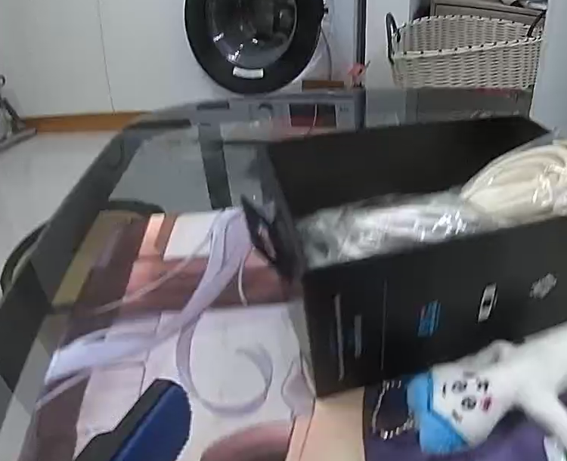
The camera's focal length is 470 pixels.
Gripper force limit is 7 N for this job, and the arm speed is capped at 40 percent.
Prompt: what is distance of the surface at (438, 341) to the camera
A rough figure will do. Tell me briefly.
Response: I'd estimate 0.19 meters.

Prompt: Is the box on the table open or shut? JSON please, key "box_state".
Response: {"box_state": "open"}

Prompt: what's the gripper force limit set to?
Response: 7 N

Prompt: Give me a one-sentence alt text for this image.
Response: A black box holding plastic-wrapped items sits on a table beside a small plush toy, with a front-loading washing machine and a wicker basket in the background.

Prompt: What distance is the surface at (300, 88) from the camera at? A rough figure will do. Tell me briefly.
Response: 1.38 meters.

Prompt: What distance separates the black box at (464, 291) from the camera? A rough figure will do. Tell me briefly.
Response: That's 0.18 meters.

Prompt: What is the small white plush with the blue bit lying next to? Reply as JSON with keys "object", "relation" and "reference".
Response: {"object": "white plush", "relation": "next to", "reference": "black box"}

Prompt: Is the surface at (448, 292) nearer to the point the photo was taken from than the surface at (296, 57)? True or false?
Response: True.

